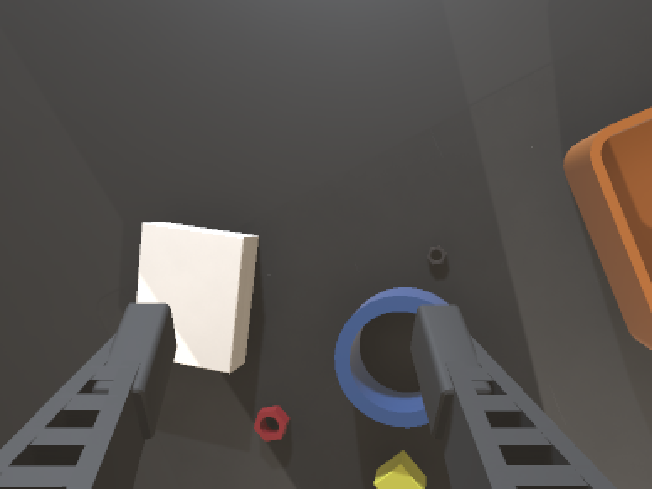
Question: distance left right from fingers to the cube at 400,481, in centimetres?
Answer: Right: 7.8 cm.

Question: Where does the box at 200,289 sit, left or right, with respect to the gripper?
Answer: Left.

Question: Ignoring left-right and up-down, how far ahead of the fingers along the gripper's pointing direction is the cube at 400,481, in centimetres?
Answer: 17.1 cm.

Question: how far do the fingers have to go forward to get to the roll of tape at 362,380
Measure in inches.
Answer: 8.5 in.

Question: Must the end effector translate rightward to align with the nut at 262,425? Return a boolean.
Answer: False

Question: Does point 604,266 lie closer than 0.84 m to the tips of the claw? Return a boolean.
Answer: True

